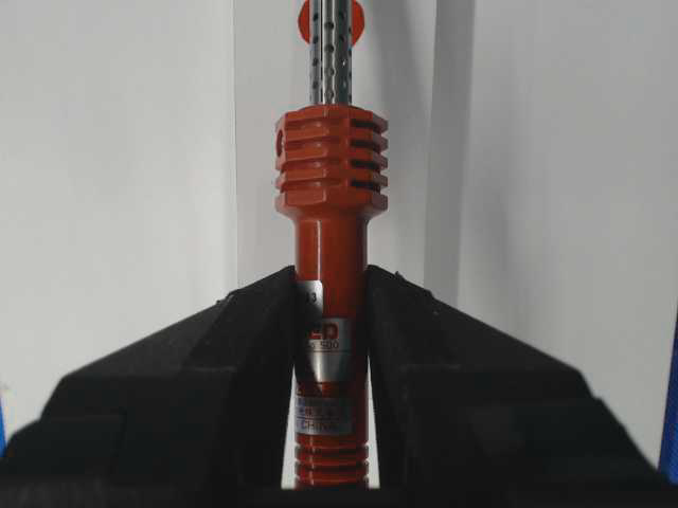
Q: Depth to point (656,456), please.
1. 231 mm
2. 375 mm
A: 1
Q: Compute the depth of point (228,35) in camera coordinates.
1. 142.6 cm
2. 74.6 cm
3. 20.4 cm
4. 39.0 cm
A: 3
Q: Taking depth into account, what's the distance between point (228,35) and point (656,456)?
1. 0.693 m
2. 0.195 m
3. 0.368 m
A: 2
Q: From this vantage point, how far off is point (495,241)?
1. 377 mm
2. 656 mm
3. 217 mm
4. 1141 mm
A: 3
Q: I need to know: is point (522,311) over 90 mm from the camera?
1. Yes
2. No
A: 1
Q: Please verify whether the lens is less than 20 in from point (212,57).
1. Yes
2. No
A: 1
